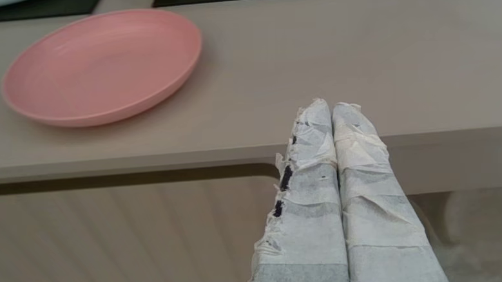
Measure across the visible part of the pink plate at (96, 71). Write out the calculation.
True size ≈ 19.2 cm
Edges: (7, 103), (201, 34)
Apparent size = √((201 - 7)² + (103 - 34)²) = 206 px
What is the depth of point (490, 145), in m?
0.380
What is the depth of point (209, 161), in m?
0.375
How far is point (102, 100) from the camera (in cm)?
41.3
